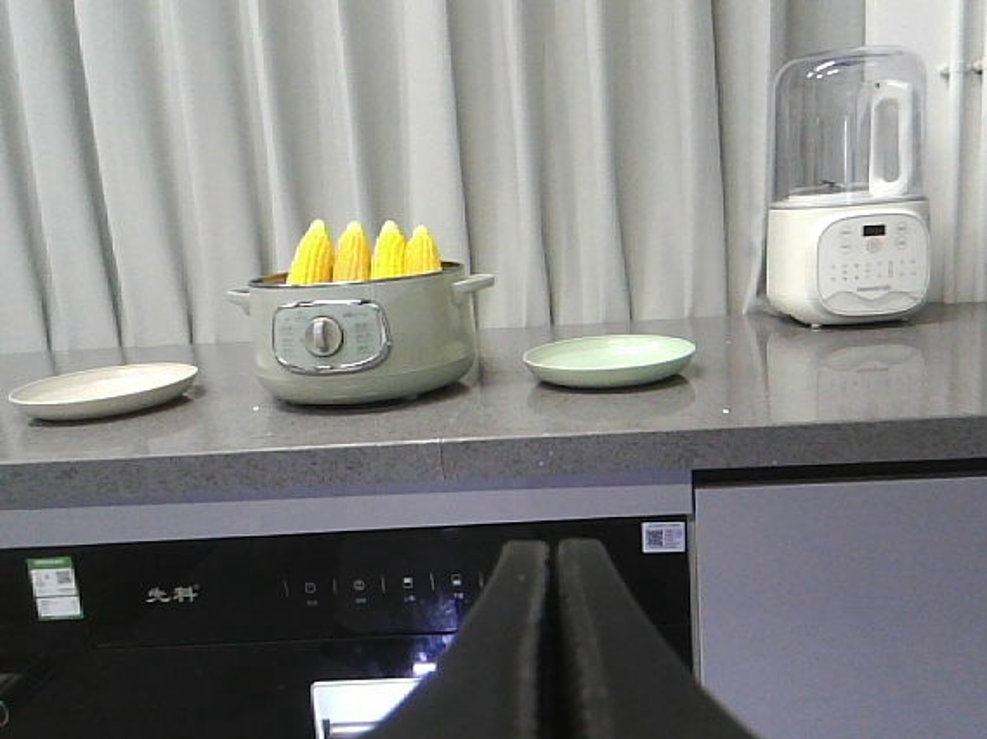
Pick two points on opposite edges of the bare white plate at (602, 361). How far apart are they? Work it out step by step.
Actual size ~ 19.0 cm
Opposite edges: (524, 361), (687, 361)
Size in the image = 687 - 524 = 163 px
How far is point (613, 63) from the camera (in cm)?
128.4
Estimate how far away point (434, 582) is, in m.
0.821
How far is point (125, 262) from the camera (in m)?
1.397
